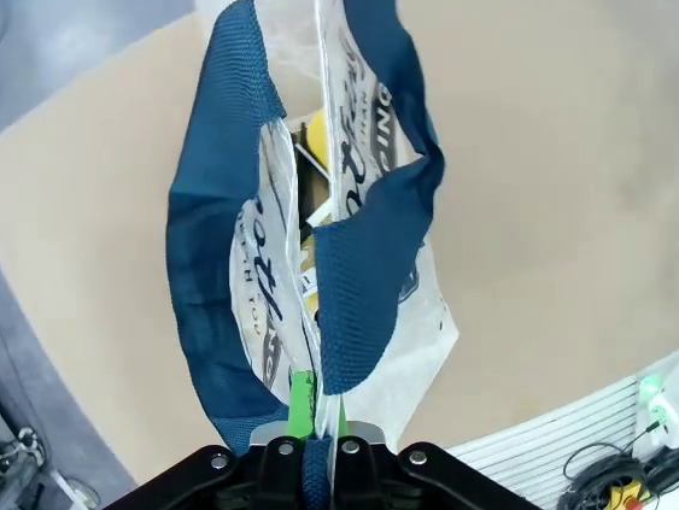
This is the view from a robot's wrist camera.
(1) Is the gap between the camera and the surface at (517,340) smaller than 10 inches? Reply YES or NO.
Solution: NO
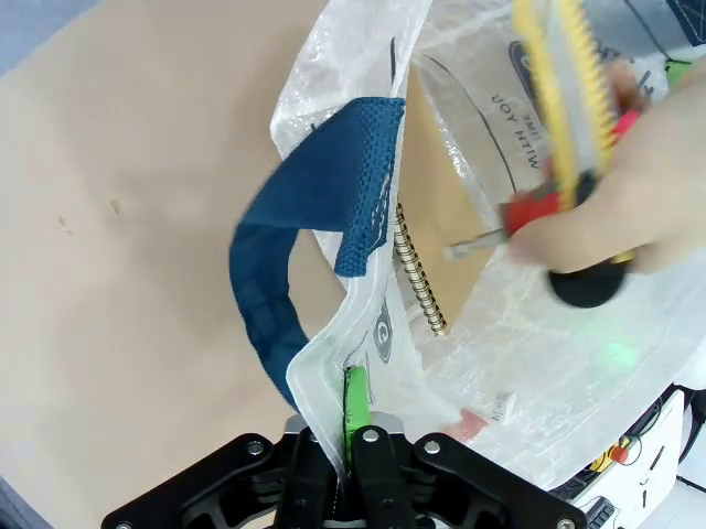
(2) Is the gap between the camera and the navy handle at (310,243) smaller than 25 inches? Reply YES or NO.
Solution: YES
